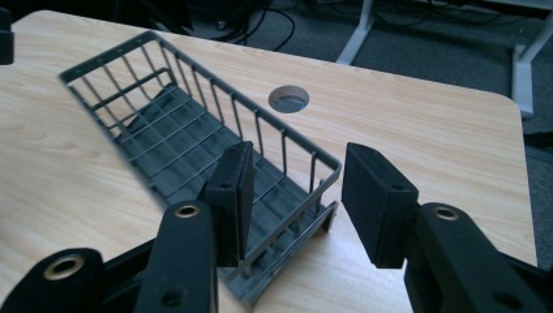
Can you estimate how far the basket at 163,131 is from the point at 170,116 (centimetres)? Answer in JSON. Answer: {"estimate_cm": 1.9}
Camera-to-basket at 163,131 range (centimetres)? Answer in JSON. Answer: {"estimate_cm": 27.7}
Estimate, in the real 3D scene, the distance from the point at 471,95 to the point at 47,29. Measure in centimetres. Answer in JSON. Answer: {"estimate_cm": 66.6}
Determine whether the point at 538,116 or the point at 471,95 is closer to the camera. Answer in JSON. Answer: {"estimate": "point at 471,95"}
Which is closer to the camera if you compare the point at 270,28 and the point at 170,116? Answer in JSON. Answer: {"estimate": "point at 170,116"}
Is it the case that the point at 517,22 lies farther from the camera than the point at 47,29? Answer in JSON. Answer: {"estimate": true}
